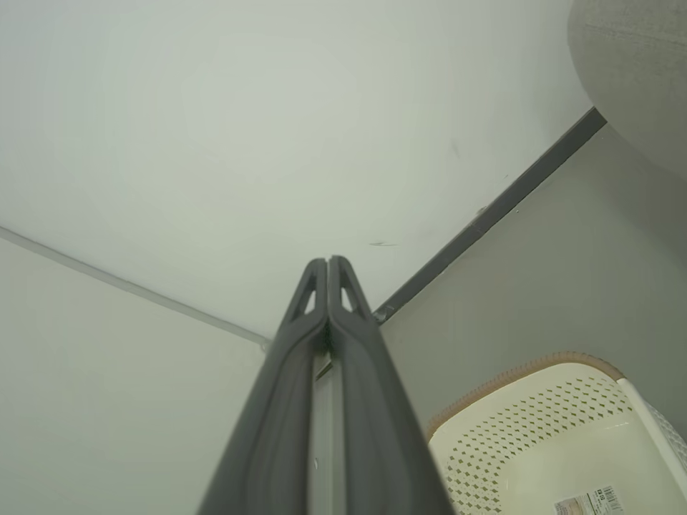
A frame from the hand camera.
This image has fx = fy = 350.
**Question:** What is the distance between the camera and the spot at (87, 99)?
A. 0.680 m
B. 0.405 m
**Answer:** A

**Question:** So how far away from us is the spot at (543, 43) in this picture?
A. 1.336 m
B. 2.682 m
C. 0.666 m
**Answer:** C

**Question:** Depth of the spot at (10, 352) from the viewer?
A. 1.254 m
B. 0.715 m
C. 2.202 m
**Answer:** B

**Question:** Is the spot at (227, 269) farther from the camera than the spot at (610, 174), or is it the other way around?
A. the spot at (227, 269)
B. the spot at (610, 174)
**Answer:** A

